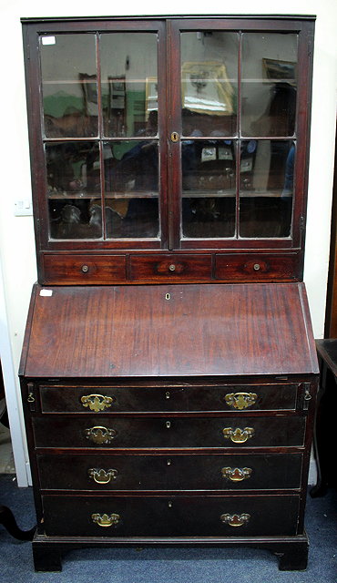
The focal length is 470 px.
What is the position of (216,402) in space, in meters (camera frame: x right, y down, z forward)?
(0.18, 0.42, 1.77)

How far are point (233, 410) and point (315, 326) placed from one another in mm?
727

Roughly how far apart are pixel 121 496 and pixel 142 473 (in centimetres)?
14

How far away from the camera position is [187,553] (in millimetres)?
2033

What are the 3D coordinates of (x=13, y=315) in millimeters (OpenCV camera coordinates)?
(-752, 117, 2277)

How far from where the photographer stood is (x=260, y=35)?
1720mm

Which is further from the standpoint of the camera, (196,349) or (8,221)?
(8,221)

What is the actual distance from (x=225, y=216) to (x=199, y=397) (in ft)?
2.37

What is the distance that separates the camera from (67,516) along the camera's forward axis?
1.92 m

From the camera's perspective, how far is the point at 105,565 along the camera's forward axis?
1987mm

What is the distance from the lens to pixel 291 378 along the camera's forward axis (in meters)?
1.74

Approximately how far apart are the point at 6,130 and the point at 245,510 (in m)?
1.89

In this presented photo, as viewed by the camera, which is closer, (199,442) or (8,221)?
(199,442)

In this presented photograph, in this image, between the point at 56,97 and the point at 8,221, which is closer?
the point at 56,97

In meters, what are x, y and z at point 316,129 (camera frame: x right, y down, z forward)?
(0.64, -0.70, 2.04)

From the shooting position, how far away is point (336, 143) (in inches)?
81.1

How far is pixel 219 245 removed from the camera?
1870 mm

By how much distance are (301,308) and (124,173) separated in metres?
0.89

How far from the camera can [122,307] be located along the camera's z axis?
188 cm

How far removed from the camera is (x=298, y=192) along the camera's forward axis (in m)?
1.82

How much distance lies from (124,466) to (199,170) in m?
1.21
